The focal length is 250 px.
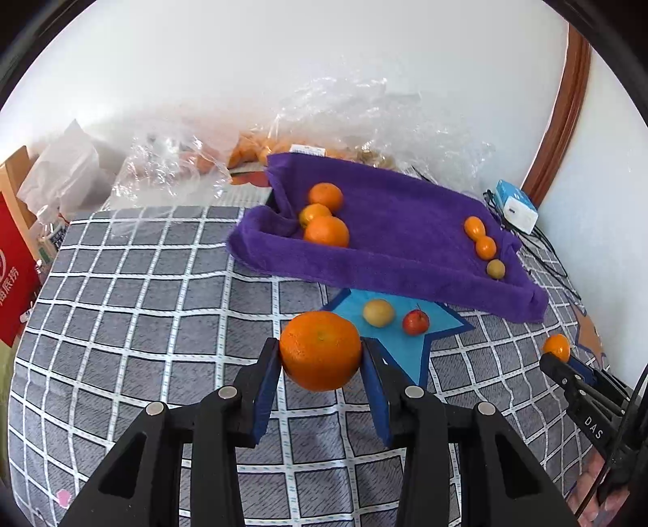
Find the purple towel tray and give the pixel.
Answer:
(389,251)

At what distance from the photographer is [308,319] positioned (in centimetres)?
11.2

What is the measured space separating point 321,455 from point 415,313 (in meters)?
0.13

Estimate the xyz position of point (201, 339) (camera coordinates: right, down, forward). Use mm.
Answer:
(-88, 43, 167)

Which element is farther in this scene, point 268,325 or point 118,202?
point 118,202

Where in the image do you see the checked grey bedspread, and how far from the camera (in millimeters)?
(142, 307), 175 millimeters

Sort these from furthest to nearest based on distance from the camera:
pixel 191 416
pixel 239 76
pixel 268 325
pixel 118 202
1. pixel 239 76
2. pixel 118 202
3. pixel 268 325
4. pixel 191 416

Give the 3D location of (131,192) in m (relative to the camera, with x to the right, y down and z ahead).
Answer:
(-0.242, -0.113, 0.236)

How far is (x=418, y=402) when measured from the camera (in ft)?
0.22

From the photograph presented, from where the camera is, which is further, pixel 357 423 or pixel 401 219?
pixel 401 219

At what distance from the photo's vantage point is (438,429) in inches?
2.21

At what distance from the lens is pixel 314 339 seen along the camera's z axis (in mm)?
104

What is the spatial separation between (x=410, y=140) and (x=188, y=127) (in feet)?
1.25

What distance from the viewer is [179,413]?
6.6 cm

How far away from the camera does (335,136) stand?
379 millimetres

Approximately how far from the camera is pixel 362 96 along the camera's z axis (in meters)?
0.34

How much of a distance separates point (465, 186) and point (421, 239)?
26.6cm

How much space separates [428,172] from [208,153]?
348 mm

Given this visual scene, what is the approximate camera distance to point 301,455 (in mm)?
129
